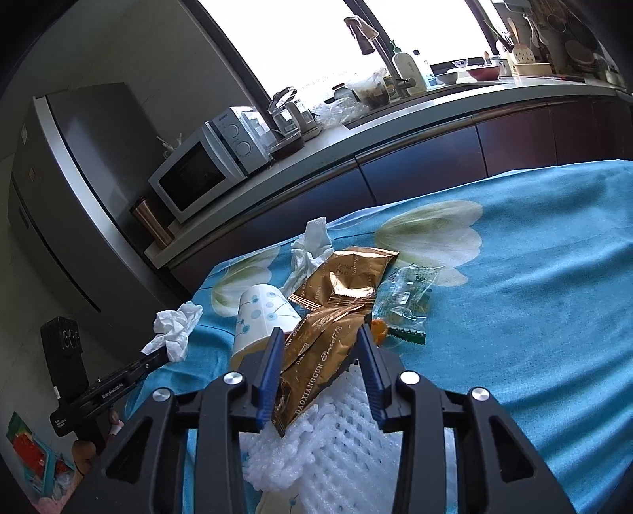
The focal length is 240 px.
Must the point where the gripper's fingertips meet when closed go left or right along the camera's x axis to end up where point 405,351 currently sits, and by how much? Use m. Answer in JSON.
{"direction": "right", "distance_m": 0.067}

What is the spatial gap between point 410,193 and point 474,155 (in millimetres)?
215

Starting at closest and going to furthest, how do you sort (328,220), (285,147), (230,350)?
(230,350), (328,220), (285,147)

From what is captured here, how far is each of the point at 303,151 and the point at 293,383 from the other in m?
0.658

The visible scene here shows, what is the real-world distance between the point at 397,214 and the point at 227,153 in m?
0.627

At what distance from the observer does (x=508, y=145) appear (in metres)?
0.440

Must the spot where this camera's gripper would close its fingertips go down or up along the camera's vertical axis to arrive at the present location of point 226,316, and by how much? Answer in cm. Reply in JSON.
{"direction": "down", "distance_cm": 2.5}

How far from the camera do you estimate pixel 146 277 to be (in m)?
0.697

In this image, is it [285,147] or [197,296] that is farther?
[285,147]

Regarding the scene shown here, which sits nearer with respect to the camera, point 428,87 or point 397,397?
point 397,397

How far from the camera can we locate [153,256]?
2.358 feet

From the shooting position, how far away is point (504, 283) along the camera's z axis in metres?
0.161

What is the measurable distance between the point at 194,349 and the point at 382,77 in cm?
106.8

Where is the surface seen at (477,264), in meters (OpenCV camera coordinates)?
(0.147, -0.008, 0.190)

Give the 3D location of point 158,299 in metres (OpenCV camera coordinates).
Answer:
(-0.562, 0.089, 0.719)

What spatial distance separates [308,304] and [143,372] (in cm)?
19.3

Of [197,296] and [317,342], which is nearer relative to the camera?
[317,342]

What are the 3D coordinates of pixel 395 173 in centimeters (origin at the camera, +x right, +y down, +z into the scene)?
(18.8, -24.4, 53.6)

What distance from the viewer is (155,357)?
20.8cm

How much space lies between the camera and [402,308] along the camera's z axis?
18.6 cm

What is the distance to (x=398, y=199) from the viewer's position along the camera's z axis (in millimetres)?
575

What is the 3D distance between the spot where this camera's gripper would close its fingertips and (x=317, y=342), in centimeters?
1.0

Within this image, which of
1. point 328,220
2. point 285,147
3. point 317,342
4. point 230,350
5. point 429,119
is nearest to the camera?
point 317,342

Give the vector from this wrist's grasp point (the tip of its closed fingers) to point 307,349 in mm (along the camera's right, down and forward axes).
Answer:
(-7, 8, 9)

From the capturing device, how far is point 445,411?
64 millimetres

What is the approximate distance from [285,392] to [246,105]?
1.169 metres

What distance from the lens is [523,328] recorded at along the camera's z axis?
0.128 meters
